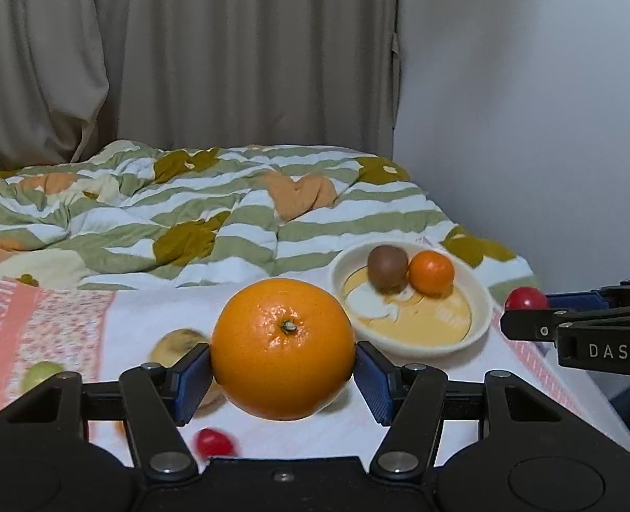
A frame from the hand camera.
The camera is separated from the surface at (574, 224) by 77.9 centimeters.
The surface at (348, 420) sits 32.4 centimeters from the camera.
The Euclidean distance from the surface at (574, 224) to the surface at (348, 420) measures 78.3 centimeters.
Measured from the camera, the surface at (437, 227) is 95.7 centimeters away.
